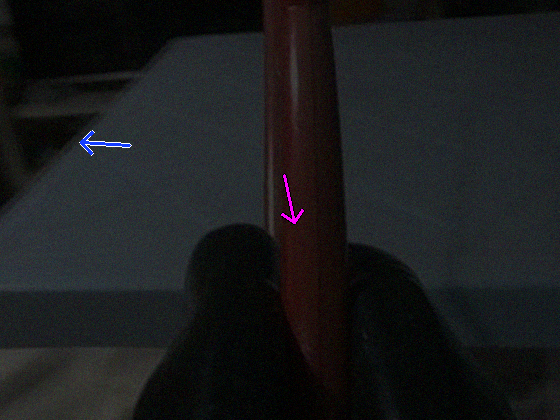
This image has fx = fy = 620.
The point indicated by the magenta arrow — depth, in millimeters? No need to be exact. 79 mm or so.
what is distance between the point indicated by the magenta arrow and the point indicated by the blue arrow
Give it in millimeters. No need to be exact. My estimate is 514 mm.
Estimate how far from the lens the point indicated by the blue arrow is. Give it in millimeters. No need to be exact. The camera is 555 mm from the point indicated by the blue arrow.
